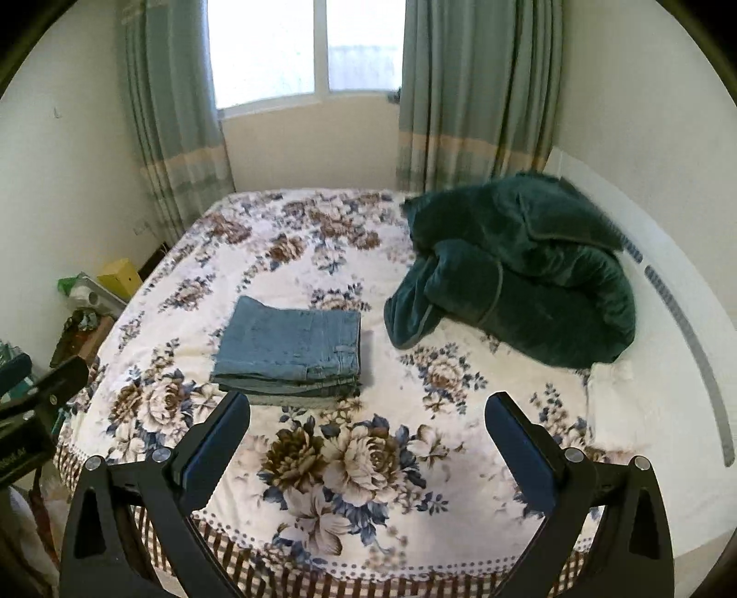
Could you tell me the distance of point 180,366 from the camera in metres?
0.704

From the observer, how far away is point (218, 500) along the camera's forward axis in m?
0.475

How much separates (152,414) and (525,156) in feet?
6.485

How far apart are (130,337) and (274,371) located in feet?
2.316

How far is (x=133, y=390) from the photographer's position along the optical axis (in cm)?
61.9

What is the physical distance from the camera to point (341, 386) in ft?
2.207

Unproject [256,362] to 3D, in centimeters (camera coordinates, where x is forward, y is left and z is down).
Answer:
(60.8, 25.9, 10.5)

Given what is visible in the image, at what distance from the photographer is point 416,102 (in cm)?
114.5

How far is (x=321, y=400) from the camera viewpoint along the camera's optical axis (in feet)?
2.224

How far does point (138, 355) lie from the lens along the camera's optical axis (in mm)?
714

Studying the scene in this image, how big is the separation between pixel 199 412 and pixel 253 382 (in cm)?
19.5

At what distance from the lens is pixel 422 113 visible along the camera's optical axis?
1.190 metres

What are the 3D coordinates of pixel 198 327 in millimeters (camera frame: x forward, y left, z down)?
(817, 570, 35)

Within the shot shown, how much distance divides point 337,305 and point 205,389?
0.496 meters

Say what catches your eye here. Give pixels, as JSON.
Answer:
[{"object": "rumpled dark green blanket", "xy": [516, 267]}]
